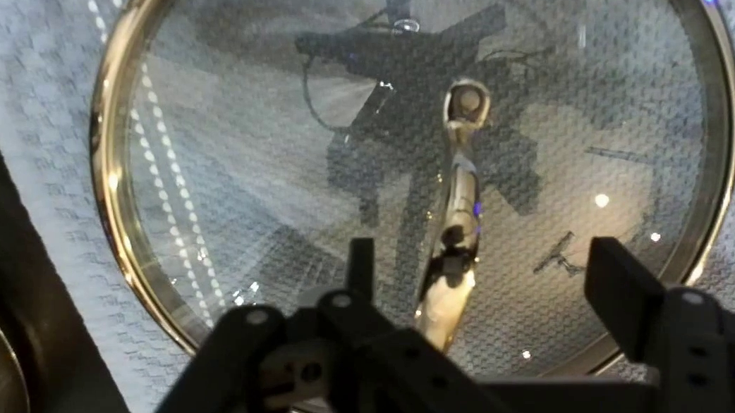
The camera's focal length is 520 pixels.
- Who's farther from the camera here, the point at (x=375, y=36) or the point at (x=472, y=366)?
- Of the point at (x=375, y=36) and the point at (x=472, y=366), the one sitting further away is the point at (x=472, y=366).
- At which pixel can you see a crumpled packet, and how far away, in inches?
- I can't answer that: there isn't a crumpled packet in the photo.
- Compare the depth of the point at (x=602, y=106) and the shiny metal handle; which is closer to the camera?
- In this photo, of the point at (x=602, y=106) and the shiny metal handle, the one closer to the camera is the shiny metal handle.
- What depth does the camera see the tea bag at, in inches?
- I can't spot any tea bag.
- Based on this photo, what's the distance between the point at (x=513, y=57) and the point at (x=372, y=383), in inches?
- The distance separating the point at (x=513, y=57) and the point at (x=372, y=383) is roughly 5.3 inches.
